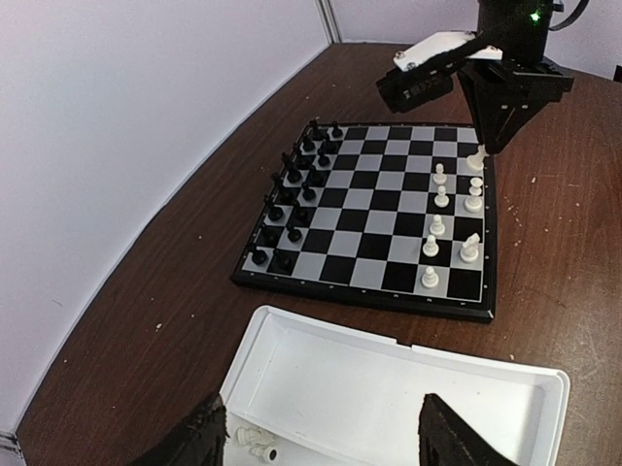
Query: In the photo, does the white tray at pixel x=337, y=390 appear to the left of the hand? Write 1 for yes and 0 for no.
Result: 0
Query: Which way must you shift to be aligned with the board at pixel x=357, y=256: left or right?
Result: Right.
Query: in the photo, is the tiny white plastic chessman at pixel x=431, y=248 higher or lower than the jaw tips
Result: Higher.
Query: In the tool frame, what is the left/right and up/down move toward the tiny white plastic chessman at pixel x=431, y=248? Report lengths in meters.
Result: 0.105 meters to the right, 0.045 meters down.
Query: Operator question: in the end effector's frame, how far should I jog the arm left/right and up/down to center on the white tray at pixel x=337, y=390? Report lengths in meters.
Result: 0.013 meters to the right, 0.147 meters down.
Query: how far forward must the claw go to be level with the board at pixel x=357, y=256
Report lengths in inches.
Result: 9.3 inches.
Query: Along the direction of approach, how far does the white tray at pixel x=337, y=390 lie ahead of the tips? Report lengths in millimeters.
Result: 131 millimeters.
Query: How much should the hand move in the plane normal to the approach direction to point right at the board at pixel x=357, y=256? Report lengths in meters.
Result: 0.034 meters to the right, 0.064 meters down.
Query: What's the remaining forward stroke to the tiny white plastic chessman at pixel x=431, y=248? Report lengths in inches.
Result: 8.5 inches.
